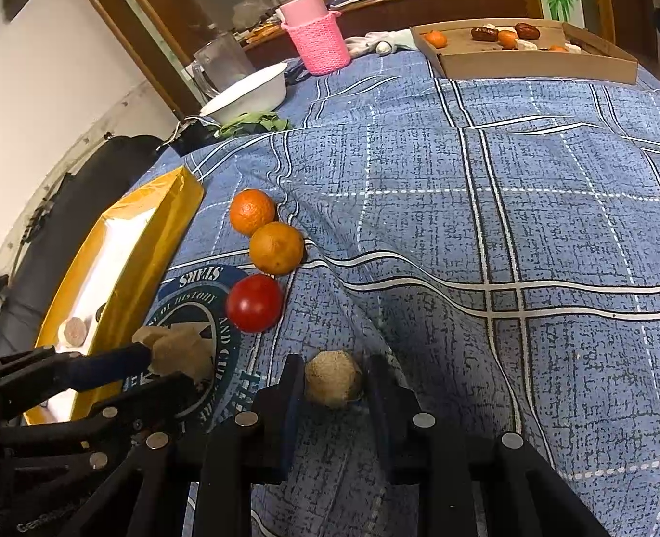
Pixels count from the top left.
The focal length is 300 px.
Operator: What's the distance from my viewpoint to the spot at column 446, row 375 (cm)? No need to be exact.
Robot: The spot at column 446, row 375 has a depth from the camera of 10 cm.
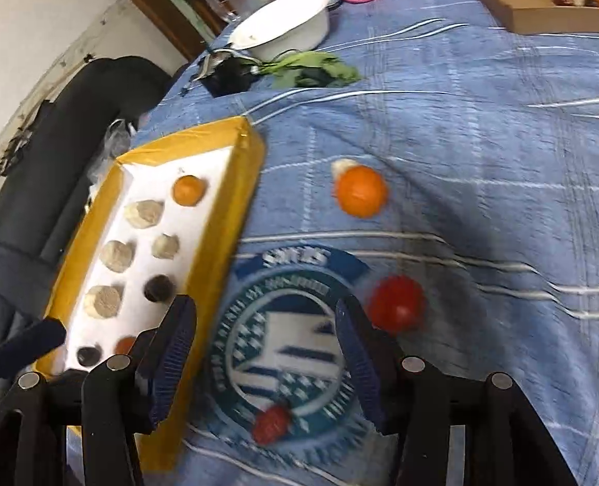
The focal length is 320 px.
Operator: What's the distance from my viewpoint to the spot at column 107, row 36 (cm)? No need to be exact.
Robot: The spot at column 107, row 36 has a depth from the camera of 101 cm.
